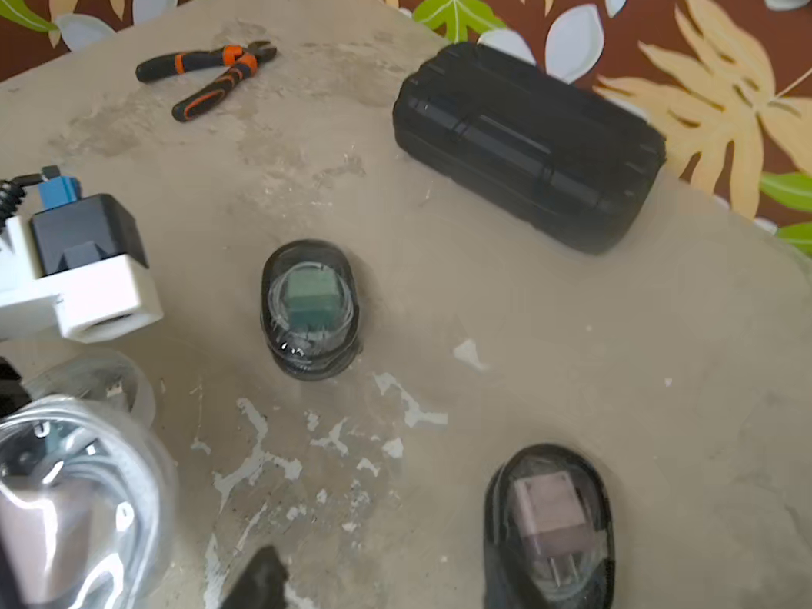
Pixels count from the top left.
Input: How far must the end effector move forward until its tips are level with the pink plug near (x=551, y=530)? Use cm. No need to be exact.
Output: It's 16 cm.
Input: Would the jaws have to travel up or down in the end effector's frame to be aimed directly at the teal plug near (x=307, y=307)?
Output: It's down.
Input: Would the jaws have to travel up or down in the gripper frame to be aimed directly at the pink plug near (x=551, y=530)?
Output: You'd move down.
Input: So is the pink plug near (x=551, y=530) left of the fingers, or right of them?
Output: right
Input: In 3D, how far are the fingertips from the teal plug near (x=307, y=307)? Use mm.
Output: Distance is 311 mm.
